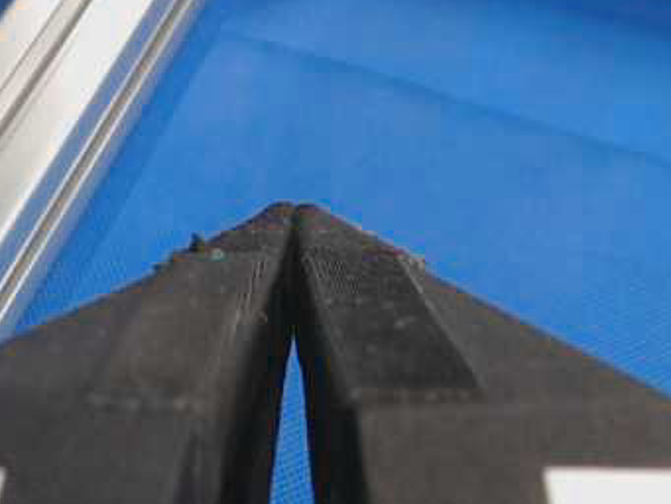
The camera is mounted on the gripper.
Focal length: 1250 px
Estimate depth: the surface at (12, 138). approx. 26.5 centimeters
Please verify whether the lens is less than 6 centimeters from the surface at (510, 493). Yes or no? no
Which of these two is further from the camera: the surface at (56, 384), the surface at (542, 105)? the surface at (542, 105)
Guess how far the surface at (567, 184) is from the lens. approx. 29.0 centimeters
what is distance of the surface at (284, 191) to the camera approx. 28.3 centimeters
So how far away from us is the surface at (353, 77) in this picture? approx. 30.7 centimeters
